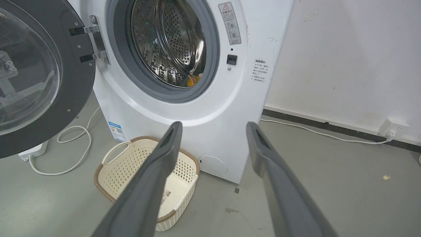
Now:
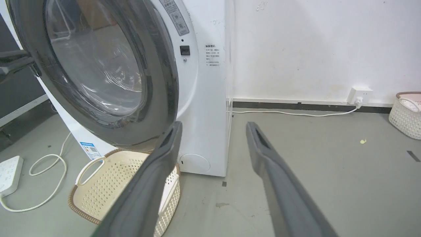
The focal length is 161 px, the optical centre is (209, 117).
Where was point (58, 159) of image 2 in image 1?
[84, 132]
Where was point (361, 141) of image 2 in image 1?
[385, 177]
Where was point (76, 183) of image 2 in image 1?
[102, 163]
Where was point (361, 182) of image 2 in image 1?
[376, 219]
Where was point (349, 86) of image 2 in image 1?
[383, 117]
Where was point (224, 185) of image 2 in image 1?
[236, 191]
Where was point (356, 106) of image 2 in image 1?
[386, 138]
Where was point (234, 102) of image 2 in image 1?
hidden
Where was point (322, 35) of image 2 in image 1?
[369, 58]
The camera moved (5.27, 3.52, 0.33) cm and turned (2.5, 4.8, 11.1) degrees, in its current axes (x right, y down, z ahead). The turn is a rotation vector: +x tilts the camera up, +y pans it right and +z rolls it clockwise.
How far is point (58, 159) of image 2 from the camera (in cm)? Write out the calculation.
Match in image 1: (84, 132)
Lens distortion: too large to triangulate
Estimated depth ~ 77.5 cm
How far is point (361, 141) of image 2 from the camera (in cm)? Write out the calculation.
Match in image 1: (385, 177)
Lens distortion: too large to triangulate
Estimated depth ~ 73.9 cm
